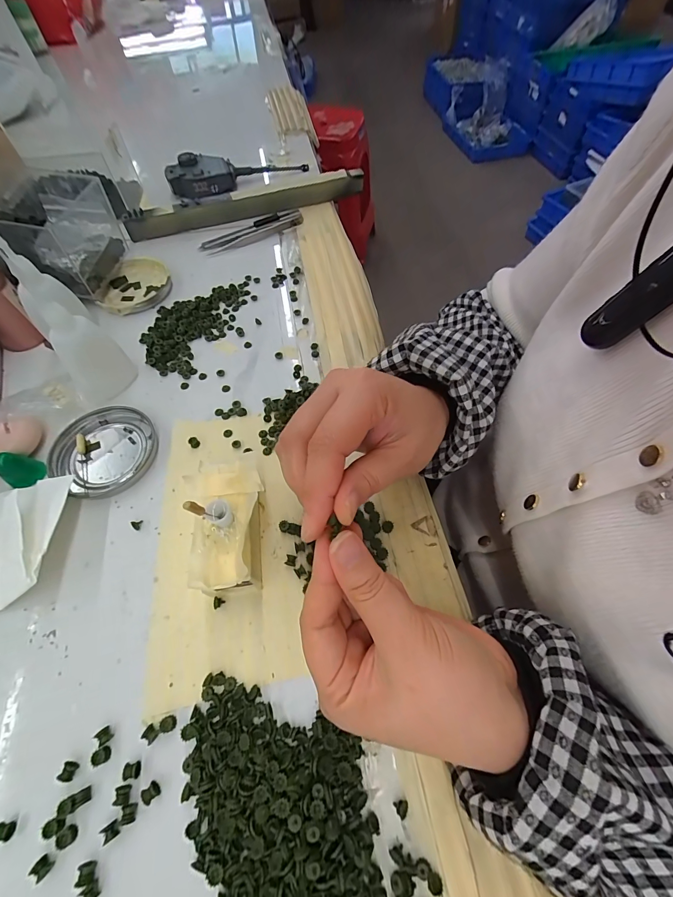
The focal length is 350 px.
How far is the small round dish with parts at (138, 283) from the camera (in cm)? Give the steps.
Endpoints: (101, 289), (171, 289)
Physical size ~ 7.6 cm
Size in pixels = 171 - 101 = 70 px
Depth = focal length * physical size / size in pixels = 350 * 7.6 / 70 = 38.0 cm
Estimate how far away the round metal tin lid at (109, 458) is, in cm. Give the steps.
Endpoints: (48, 452), (157, 452)
Physical size ~ 8.6 cm
Size in pixels = 157 - 48 = 109 px
Depth = focal length * physical size / size in pixels = 350 * 8.6 / 109 = 27.6 cm
